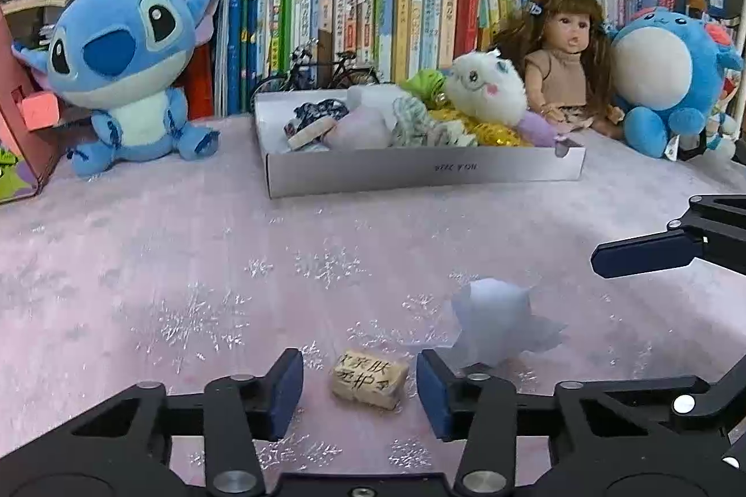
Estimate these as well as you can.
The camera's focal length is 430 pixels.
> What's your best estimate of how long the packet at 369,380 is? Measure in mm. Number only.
30
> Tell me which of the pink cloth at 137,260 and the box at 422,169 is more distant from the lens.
box
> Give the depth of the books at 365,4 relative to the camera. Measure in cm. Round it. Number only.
50
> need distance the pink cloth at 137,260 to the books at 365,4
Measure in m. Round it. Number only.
0.45
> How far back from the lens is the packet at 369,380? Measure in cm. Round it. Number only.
16
